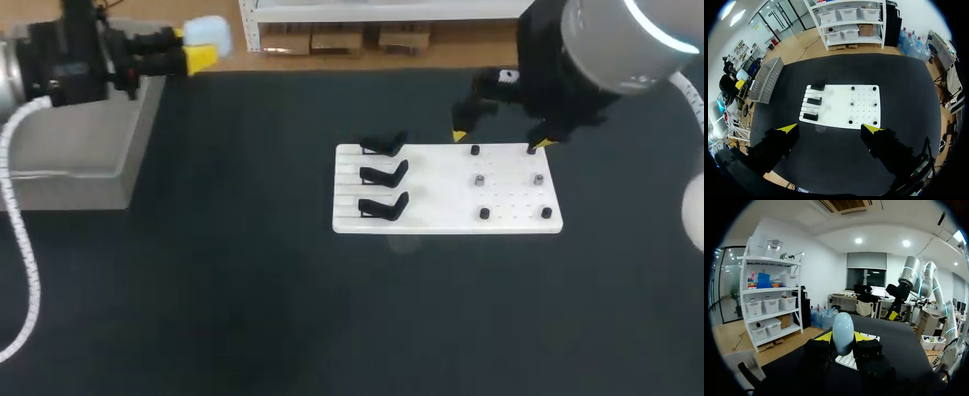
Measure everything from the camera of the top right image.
Give me the direct distance from the box at (764,79) to the board at (842,107). (Unit: mm) Number only.

674

Give the depth of the box at (764,79) relative to the camera. (Unit: mm) Number only.

544

Could you estimate how far the spot at (817,123) is from the camera, in mm? Number only.

293

Can you tell how far the board at (842,107) is from the camera, in mm? Number only.

294

The spot at (870,121) to the spot at (835,132), how far, in mm? Number only.

122

How far is the spot at (815,50) from me, looking through this camera, in mm? Number only.

1750

Which is nearer to the camera, would you say: the spot at (870,121) or the spot at (833,46)?

spot at (870,121)

camera to the spot at (835,132) distance pls
(Unit: mm) Number only.

271

